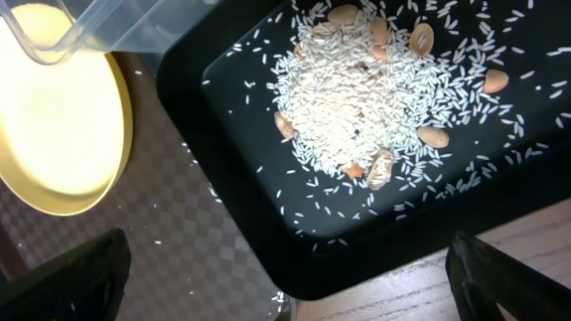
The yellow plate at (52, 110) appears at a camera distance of 11.9 in.
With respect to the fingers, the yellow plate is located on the left.
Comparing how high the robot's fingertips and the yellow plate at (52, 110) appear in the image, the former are lower.
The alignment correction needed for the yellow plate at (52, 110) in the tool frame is 8.7 in left and 1.1 in down.
